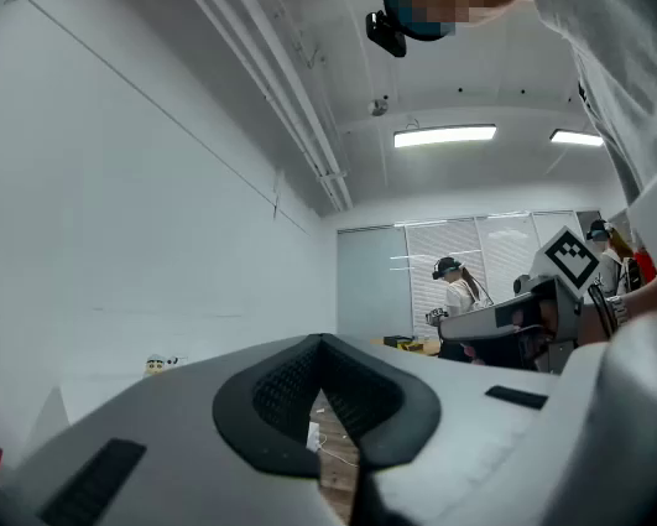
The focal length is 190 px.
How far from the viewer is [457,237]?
2381 mm

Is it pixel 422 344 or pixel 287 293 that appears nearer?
pixel 422 344

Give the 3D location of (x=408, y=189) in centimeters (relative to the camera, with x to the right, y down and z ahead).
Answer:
(130.5, -115.0, 274.1)

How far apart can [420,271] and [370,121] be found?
2.193 m

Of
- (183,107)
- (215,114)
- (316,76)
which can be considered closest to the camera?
(183,107)

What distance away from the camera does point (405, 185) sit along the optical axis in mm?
2773

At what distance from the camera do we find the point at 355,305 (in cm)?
264.1

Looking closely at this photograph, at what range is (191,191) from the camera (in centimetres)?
91.8

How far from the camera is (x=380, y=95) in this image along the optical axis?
6.346ft

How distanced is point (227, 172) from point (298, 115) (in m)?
0.853

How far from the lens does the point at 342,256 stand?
287.4cm

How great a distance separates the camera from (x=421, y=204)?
8.626ft

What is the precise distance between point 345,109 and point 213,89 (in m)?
1.921

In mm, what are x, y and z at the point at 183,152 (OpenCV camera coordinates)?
(-877, -651, 828)

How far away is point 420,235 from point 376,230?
0.646 m

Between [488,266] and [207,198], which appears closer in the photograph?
[207,198]

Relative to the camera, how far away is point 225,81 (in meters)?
1.057

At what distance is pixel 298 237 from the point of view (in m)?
2.321

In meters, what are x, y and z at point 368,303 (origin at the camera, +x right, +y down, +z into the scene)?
(0.553, 0.576, 2.592)

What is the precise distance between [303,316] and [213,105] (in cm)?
234.6

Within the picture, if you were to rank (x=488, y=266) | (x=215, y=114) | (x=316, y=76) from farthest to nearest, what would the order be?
(x=488, y=266)
(x=316, y=76)
(x=215, y=114)

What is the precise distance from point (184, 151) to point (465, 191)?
3462 mm
